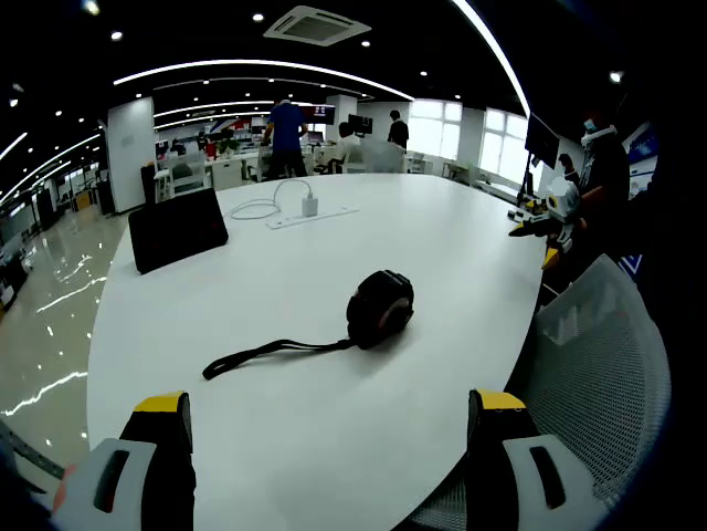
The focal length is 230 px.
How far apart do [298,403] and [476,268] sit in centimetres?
47.1

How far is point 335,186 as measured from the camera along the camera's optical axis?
1.005 metres

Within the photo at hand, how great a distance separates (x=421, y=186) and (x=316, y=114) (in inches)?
135.36

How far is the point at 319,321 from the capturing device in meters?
0.319

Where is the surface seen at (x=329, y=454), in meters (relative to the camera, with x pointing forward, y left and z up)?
(0.173, 0.009, -0.159)

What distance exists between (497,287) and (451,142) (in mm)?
5988

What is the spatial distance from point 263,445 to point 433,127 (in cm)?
672.0

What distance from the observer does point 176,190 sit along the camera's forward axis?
7.400 ft

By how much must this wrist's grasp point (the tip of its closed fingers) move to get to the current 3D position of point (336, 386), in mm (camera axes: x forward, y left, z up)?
(122, 7, -56)

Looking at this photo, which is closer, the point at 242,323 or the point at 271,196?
the point at 242,323

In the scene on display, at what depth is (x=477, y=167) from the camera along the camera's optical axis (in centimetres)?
434.9

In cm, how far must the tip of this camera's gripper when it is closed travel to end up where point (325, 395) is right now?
13.0

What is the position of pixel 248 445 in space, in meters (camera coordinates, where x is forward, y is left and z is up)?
(0.170, 0.087, -0.155)

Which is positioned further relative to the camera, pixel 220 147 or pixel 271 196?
pixel 220 147

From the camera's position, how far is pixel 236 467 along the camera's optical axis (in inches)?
5.83

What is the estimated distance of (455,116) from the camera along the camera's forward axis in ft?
13.953

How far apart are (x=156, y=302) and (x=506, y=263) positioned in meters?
0.795

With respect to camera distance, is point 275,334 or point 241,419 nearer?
point 241,419

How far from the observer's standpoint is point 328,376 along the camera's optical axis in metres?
0.247

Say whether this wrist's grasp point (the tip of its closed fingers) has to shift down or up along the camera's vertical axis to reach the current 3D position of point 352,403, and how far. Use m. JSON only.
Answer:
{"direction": "down", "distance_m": 0.069}

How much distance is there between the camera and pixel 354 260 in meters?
0.461

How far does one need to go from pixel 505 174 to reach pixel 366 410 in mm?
5751

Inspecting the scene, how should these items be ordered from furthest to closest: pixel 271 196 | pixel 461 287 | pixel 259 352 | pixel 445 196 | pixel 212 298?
1. pixel 445 196
2. pixel 271 196
3. pixel 461 287
4. pixel 212 298
5. pixel 259 352

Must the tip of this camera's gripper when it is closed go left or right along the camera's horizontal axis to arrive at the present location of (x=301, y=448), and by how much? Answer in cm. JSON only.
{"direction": "left", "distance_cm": 4.0}

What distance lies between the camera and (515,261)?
0.540 meters

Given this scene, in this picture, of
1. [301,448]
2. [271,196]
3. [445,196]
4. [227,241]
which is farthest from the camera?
[445,196]

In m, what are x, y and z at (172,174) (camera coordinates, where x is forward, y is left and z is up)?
(2.152, 2.074, 1.323)
